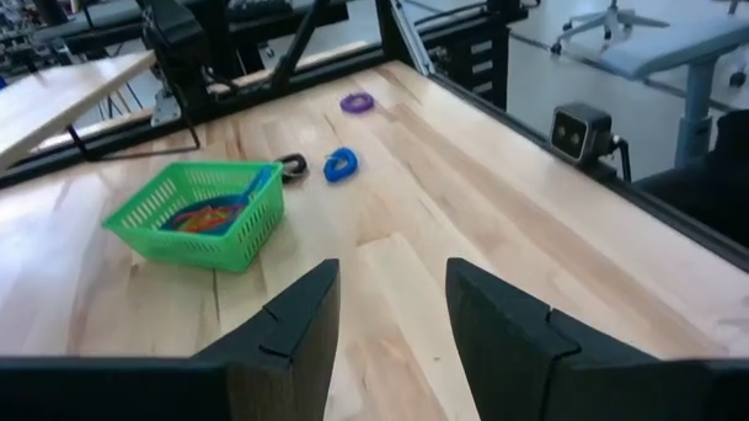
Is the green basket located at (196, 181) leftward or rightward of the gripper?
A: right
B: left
B

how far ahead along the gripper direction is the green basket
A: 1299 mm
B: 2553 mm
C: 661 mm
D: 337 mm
D

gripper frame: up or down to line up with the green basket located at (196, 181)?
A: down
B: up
A

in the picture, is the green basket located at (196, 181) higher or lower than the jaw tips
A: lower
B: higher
B

